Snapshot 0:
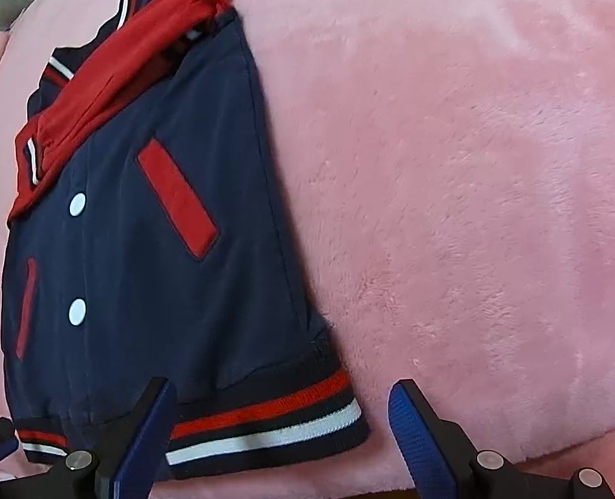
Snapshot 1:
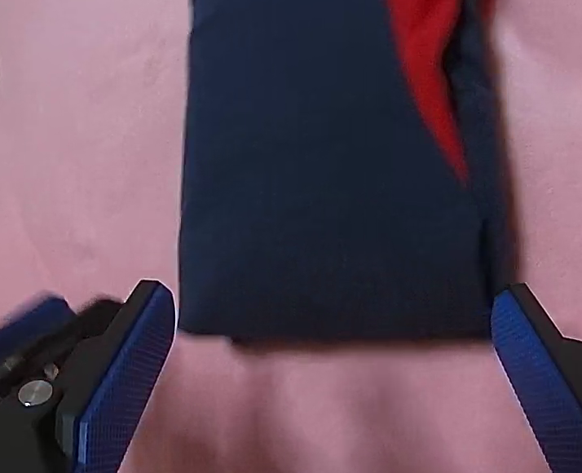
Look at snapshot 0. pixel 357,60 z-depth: 7.9 in
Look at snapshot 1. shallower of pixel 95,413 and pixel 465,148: pixel 95,413
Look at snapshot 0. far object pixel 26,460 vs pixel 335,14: pixel 26,460
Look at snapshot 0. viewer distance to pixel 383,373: 6.2 in
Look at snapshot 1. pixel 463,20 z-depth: 7.5 in
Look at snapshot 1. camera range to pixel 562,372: 3.2 in
